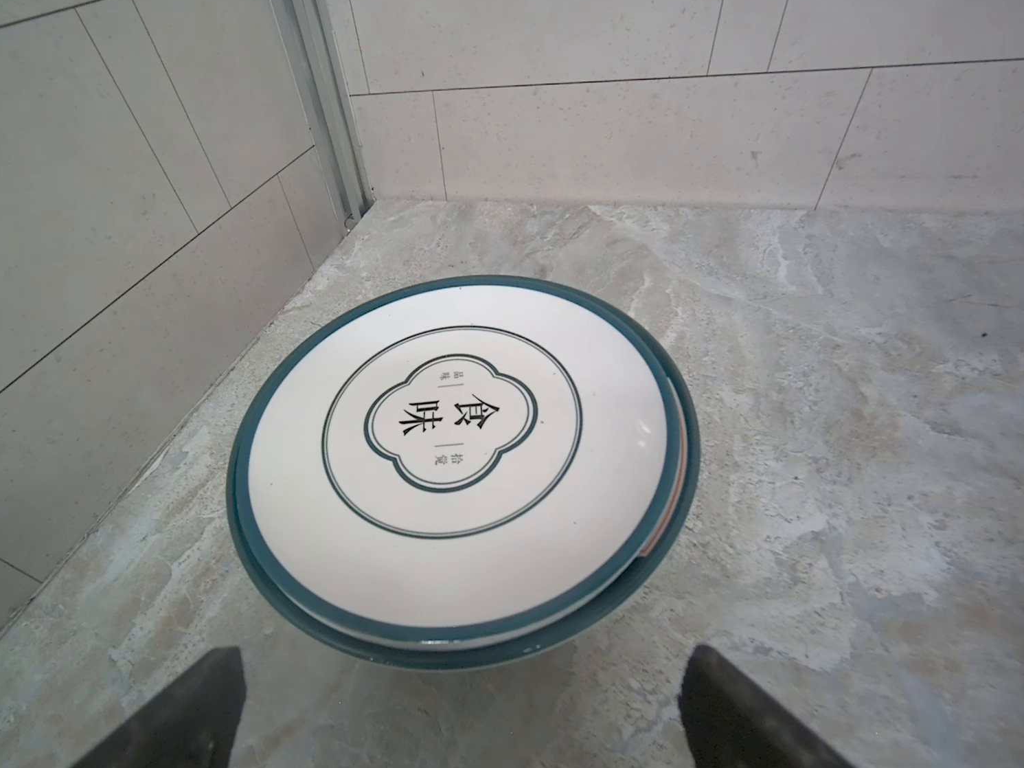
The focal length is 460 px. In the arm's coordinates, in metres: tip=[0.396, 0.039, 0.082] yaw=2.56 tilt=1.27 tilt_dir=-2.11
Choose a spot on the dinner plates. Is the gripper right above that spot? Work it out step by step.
Dinner plates: pixel (457, 460)
Spot straight below the gripper: (498, 729)
Error right in the image ≈ -0.011 m
Error up in the image ≈ 0.079 m
Image right, in the arm's axes = (cos(yaw), sin(yaw)) = (cos(2.56), sin(2.56)) = (-0.836, 0.549)
Image up, in the arm's axes = (-sin(yaw), cos(yaw)) = (-0.549, -0.836)
Move = error right · image right + error up · image up = -0.011 · (-0.836, 0.549) + 0.079 · (-0.549, -0.836) = (-0.034, -0.072) m
New position = tip + move = (0.396, 0.039) + (-0.034, -0.072) = (0.362, -0.033) m
Length of the move = √((-0.034)² + (-0.072)²) = 0.080 m
Lined up (within 0.02 m)? 0.080 ≥ 0.02, so no
